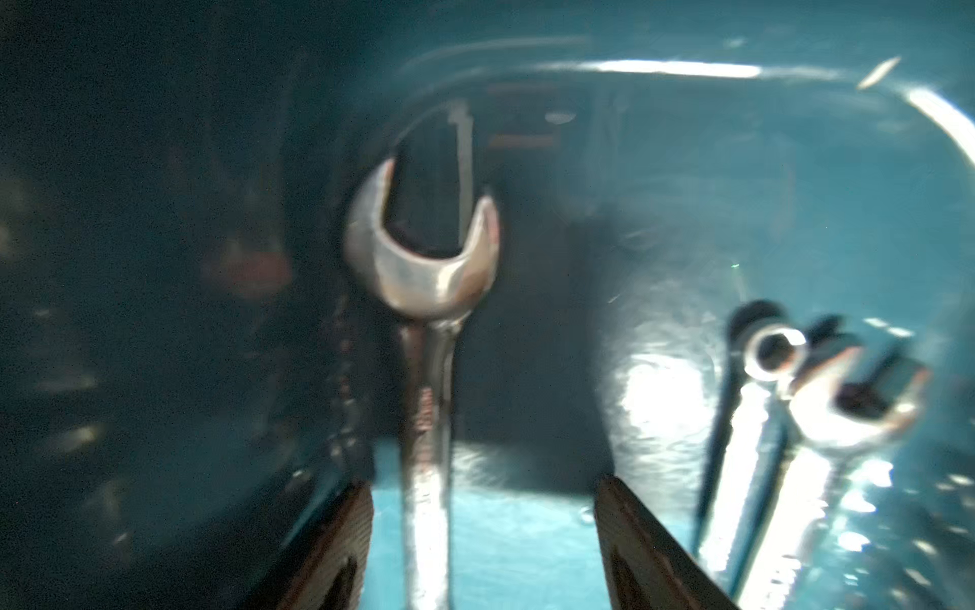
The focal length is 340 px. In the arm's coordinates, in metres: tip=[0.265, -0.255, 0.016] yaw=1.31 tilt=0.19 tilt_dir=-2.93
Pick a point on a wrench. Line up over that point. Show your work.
Wrench: pixel (427, 316)
Going straight down, the gripper lands at: (485, 489)
Error right in the image ≈ -0.013 m
Error up in the image ≈ 0.049 m
Image right, in the arm's axes = (cos(yaw), sin(yaw)) = (cos(1.31), sin(1.31)) = (0.258, 0.966)
Image up, in the arm's axes = (-sin(yaw), cos(yaw)) = (-0.966, 0.258)
Move = error right * image right + error up * image up = -0.013 * (0.258, 0.966) + 0.049 * (-0.966, 0.258) = (-0.051, 0.000) m
New position = tip + move = (0.265, -0.255) + (-0.051, 0.000) = (0.214, -0.255) m
Length of the move = sqrt((-0.051)^2 + 0.000^2) = 0.051 m
Lined up before the move (within 0.02 m)? 0.051 >= 0.02, so no
